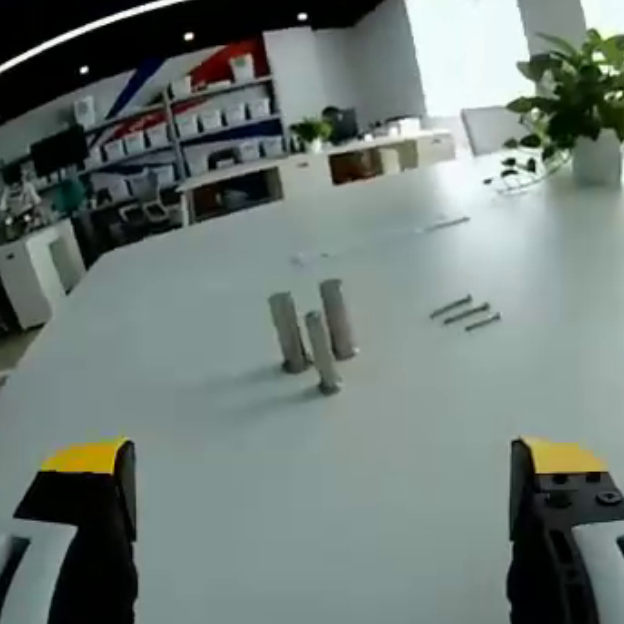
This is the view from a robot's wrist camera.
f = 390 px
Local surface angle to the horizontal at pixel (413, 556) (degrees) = 0
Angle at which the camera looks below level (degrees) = 27
